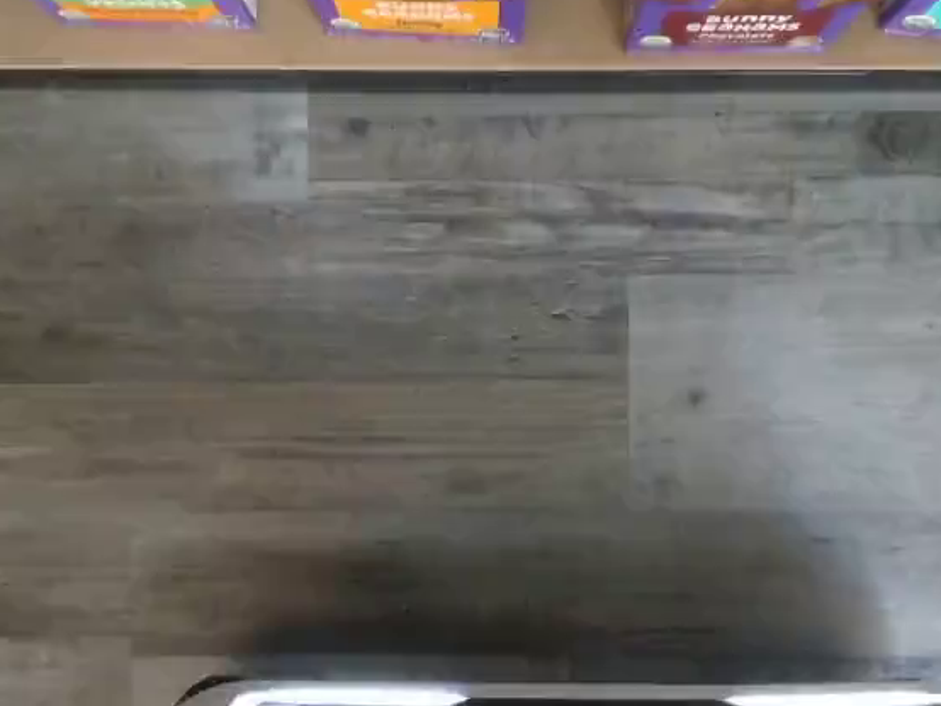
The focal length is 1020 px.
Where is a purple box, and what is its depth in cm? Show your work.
Location: (430, 7)
Opposite edges: (315, 9), (525, 9)
Size in pixels = 525 − 315 = 210 px
Real size ≈ 13.8 cm
Depth = focal length × real size / size in pixels = 1020 × 13.8 / 210 = 67.0 cm
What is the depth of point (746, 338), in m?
0.788
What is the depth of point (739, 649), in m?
0.790
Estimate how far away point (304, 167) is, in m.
0.795
